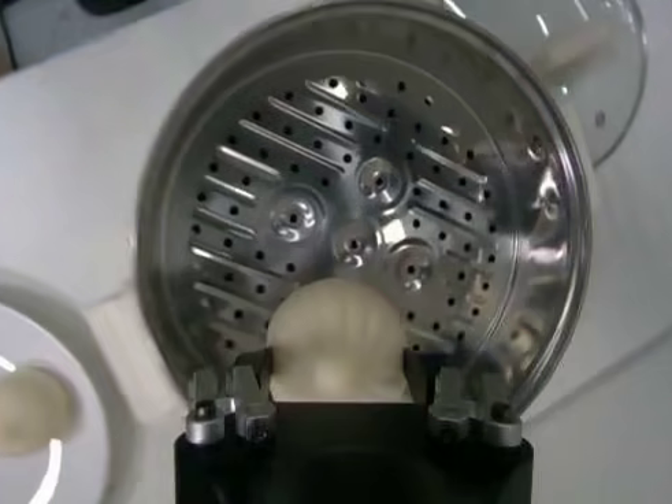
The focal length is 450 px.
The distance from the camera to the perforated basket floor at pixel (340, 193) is 33 cm.
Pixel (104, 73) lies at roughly 42 cm from the camera.
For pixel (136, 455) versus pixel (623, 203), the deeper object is pixel (623, 203).
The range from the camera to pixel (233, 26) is 45 cm.
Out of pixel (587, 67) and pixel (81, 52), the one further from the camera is pixel (587, 67).
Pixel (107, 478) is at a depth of 44 cm.
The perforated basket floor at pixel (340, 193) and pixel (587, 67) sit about 41 cm from each other.
